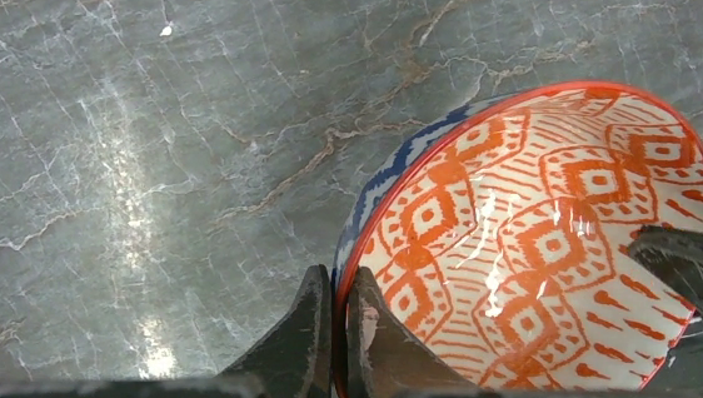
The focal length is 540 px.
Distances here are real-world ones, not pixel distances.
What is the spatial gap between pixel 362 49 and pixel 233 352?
0.147 metres

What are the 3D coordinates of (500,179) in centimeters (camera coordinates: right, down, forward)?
(4.9, -0.6, 17.7)

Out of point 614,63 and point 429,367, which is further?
point 614,63

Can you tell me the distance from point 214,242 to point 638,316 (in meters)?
0.166

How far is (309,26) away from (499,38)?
8.8 cm

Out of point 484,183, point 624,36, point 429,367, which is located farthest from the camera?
point 624,36

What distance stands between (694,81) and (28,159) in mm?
314

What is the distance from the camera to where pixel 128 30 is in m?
0.219

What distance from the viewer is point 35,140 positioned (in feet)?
0.712

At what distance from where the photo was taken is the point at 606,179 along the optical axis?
16.9 centimetres

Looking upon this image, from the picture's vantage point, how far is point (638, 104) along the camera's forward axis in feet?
0.429

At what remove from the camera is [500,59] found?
253 millimetres

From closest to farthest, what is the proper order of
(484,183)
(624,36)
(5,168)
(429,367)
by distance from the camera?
(429,367) → (484,183) → (5,168) → (624,36)

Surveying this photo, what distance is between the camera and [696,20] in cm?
27.1

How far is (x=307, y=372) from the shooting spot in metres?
0.079

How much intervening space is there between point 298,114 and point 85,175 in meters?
0.092

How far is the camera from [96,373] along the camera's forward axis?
0.232 m

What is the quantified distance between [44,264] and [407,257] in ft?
0.503

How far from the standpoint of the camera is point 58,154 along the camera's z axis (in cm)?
21.9

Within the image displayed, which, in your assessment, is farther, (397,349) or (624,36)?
(624,36)

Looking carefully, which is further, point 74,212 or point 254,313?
point 254,313

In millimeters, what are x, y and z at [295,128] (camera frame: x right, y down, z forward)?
(-24, -31, 237)

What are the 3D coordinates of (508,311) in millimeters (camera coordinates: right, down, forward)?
(55, 40, 190)
